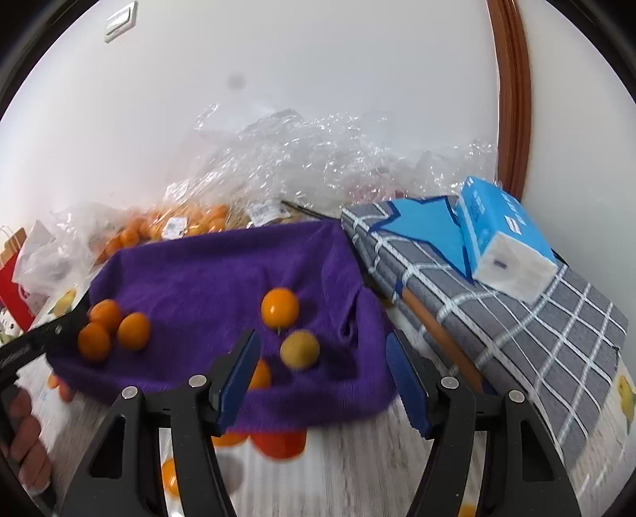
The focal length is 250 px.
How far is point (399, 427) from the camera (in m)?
0.130
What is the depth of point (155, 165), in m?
0.372
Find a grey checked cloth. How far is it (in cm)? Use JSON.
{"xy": [497, 302], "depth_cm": 17.2}
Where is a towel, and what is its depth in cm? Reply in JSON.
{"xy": [222, 278], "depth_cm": 26.1}
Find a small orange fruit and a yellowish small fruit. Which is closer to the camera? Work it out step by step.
Small orange fruit: at (279, 308), depth: about 18.8 cm
Yellowish small fruit: at (300, 350), depth: about 15.8 cm
Compare the depths: 15.8 < 18.8
Closer to the camera: yellowish small fruit
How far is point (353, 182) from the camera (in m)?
0.362
